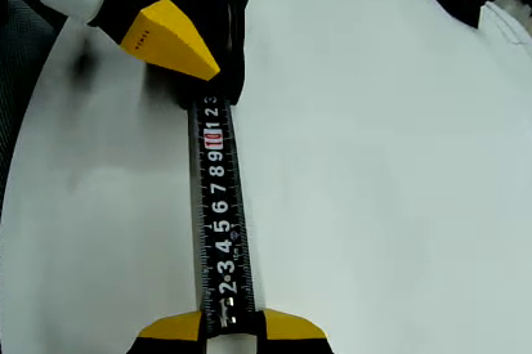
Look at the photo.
**Question:** How much is the width of the tape measure in centimeters?
**Answer:** 2.2cm

**Question:** Find the depth of the tape measure. (Unit: centimeters)
**Answer:** 10.9cm

